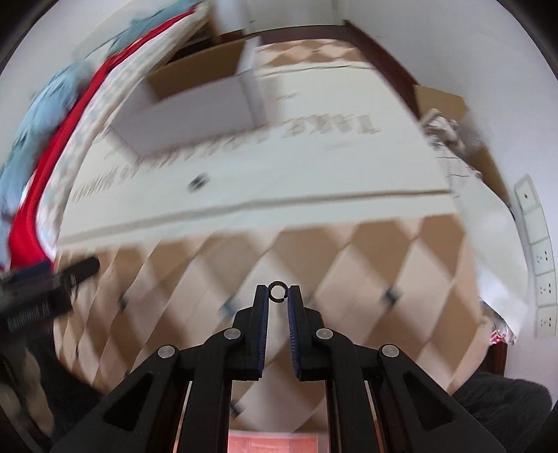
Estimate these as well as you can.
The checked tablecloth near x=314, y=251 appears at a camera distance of six inches.
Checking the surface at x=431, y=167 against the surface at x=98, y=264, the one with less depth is the surface at x=98, y=264.
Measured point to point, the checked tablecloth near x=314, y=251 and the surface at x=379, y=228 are two inches apart.
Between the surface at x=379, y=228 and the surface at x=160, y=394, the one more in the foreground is the surface at x=160, y=394.
